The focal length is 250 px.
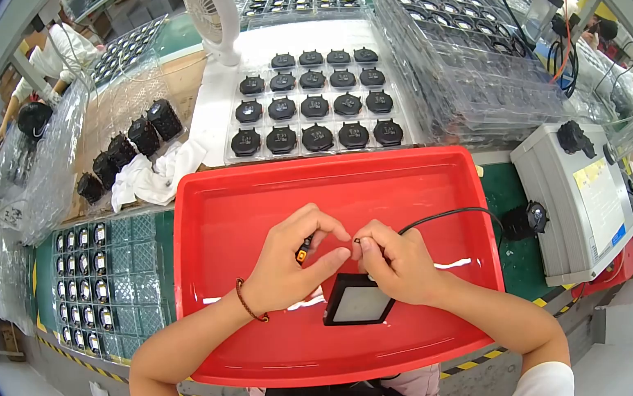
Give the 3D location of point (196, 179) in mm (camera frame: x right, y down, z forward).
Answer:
(-175, -26, 338)

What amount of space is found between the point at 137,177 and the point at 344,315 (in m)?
0.408

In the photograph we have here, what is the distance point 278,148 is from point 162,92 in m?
0.375

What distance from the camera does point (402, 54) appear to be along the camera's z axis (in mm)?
397

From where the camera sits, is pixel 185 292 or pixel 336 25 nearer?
pixel 185 292

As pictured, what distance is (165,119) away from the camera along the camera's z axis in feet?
1.273

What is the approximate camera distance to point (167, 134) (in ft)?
1.353

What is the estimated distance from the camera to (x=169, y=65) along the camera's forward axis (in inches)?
20.21

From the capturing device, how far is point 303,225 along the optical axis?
0.234 metres

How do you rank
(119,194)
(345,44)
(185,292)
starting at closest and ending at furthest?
1. (185,292)
2. (119,194)
3. (345,44)

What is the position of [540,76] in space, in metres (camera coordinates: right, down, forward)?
(0.461, -0.256, 0.319)

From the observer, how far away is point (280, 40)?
49.1 centimetres

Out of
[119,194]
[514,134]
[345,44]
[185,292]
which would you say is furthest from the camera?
[345,44]

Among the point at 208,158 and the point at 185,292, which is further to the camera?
the point at 208,158

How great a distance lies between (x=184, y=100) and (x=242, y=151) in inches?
9.73

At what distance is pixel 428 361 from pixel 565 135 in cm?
40.1

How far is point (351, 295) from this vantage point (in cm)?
26.1

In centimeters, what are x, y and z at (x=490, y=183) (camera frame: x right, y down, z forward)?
(32.4, -2.8, 39.2)

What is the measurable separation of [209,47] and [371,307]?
0.609 metres

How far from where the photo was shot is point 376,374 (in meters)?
0.242

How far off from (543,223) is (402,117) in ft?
0.995

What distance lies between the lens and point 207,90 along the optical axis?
0.454 metres

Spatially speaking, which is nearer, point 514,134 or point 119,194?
point 514,134
